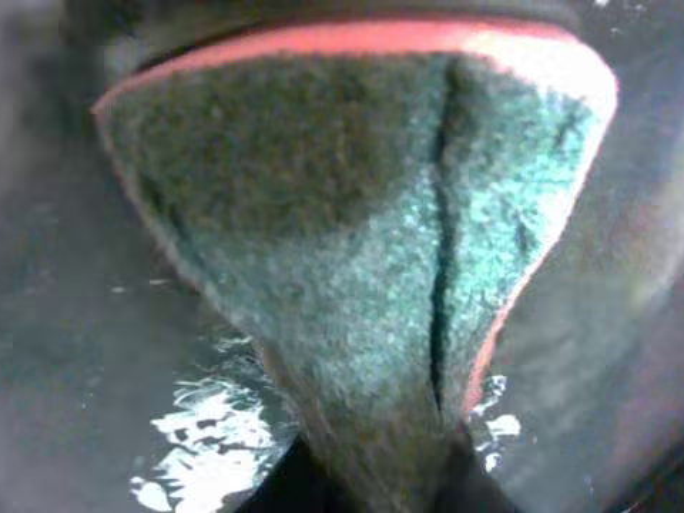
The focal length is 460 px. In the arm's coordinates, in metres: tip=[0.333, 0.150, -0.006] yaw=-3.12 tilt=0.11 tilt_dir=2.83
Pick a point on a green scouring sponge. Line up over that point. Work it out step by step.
Green scouring sponge: at (348, 214)
Going straight down, the gripper lands at: (374, 418)
Gap right in the image ≈ -0.005 m
Gap up in the image ≈ 0.053 m
Image right, in the arm's axes = (cos(yaw), sin(yaw)) = (cos(-3.12), sin(-3.12)) = (-1.000, -0.022)
Image up, in the arm's axes = (-sin(yaw), cos(yaw)) = (0.022, -1.000)
Move = gap right × image right + gap up × image up = -0.005 × (-1.000, -0.022) + 0.053 × (0.022, -1.000) = (0.006, -0.053) m
Goal = tip + move = (0.333, 0.150) + (0.006, -0.053) = (0.339, 0.097) m
Distance to move = √(0.006² + (-0.053)²) = 0.053 m
Lined up before moving (within 0.02 m)? 0.053 ≥ 0.02, so no
